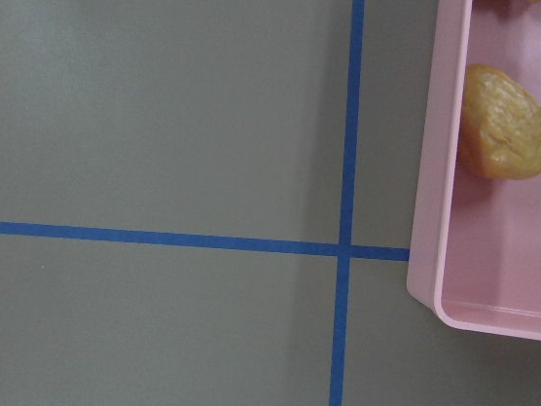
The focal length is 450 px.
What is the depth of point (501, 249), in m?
0.355
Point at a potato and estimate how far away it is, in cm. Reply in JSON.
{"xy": [505, 121], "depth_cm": 31.1}
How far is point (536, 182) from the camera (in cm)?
35.8
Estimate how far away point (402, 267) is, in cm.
36.1
